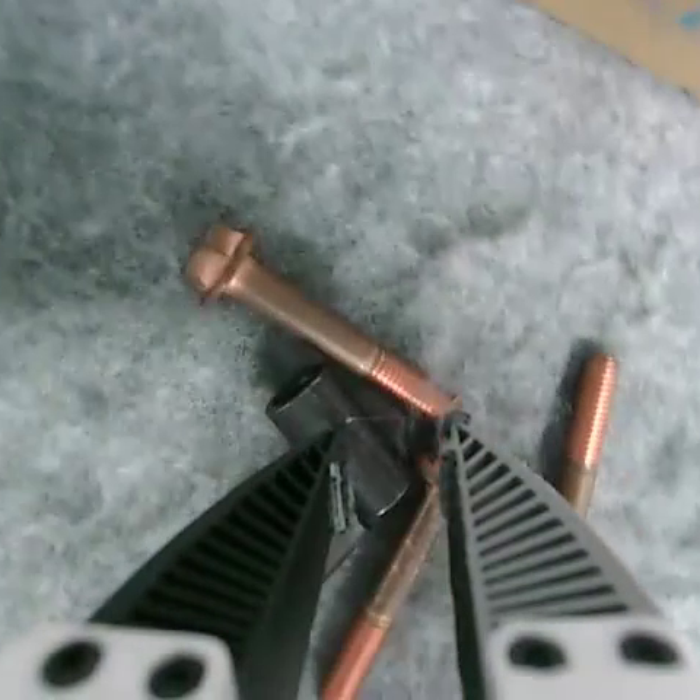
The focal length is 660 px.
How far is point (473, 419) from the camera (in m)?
0.164
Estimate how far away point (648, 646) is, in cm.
7.1
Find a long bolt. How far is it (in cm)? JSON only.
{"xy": [318, 328], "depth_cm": 14.4}
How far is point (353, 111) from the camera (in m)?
0.150
